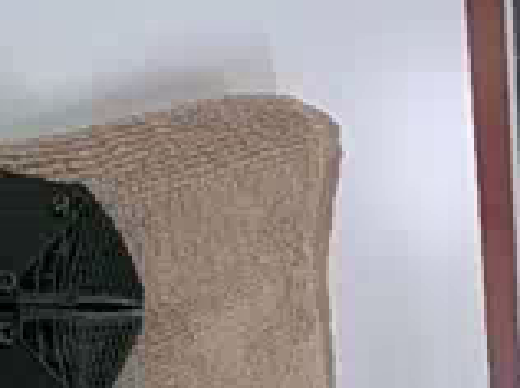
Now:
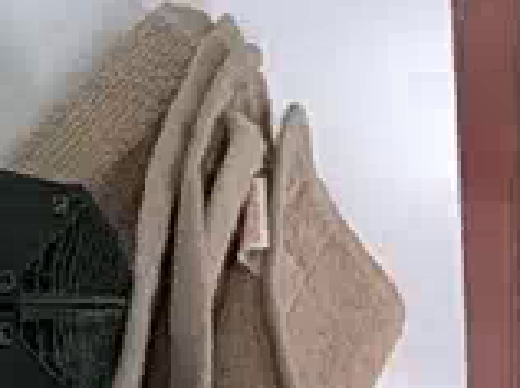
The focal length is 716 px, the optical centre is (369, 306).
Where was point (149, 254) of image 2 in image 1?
moved
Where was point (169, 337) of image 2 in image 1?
moved
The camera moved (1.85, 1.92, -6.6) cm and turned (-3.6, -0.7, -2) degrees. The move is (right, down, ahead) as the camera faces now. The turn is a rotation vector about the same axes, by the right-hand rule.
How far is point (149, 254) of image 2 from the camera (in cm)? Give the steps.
In image 1: it moved, so can't triangulate
Estimated depth ≈ 23.3 cm
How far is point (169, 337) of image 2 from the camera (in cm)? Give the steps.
In image 1: it moved, so can't triangulate
Estimated depth ≈ 23.9 cm
